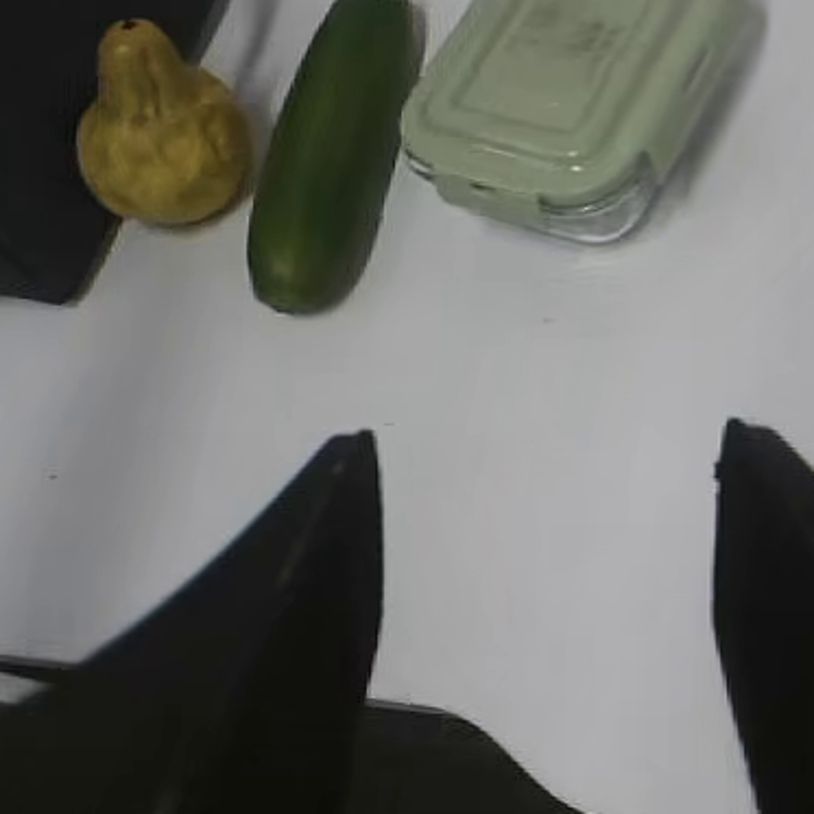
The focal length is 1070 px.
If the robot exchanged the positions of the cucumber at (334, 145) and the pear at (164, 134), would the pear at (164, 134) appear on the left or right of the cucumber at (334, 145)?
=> right
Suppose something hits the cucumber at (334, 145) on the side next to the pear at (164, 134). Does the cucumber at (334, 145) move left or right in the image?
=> right
